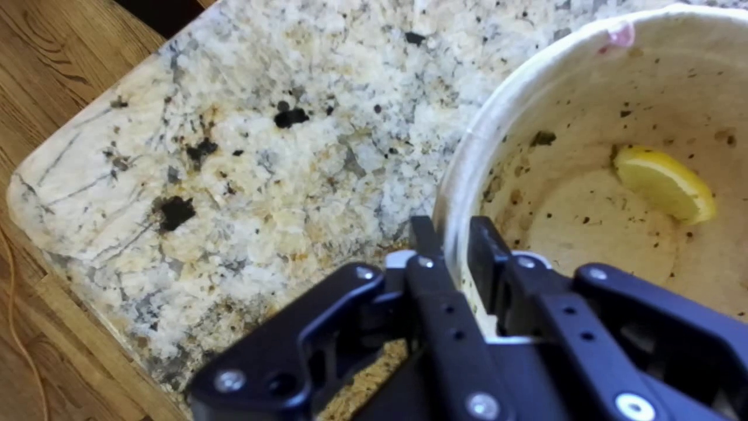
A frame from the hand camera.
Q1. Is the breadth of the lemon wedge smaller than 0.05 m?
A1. yes

